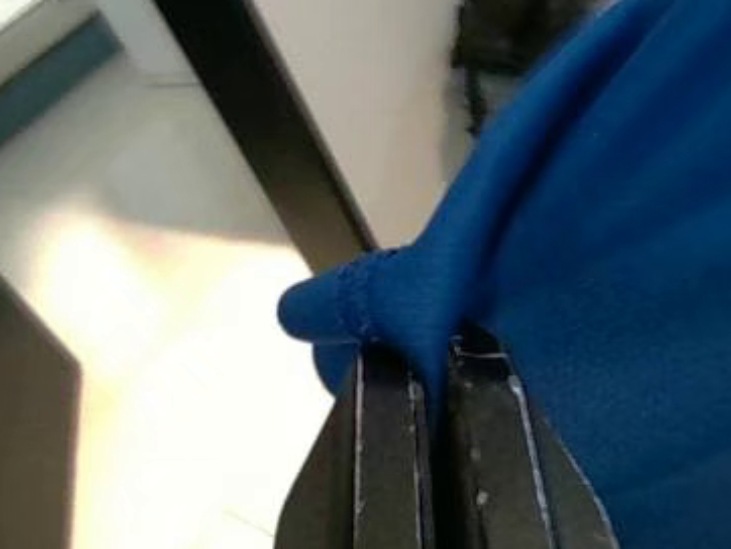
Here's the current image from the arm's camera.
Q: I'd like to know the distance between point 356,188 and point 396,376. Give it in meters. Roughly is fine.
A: 1.00 meters
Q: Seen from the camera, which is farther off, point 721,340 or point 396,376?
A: point 721,340
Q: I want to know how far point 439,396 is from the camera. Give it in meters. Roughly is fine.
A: 0.09 meters
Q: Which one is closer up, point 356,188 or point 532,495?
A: point 532,495
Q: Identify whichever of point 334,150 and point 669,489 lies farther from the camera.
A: point 334,150
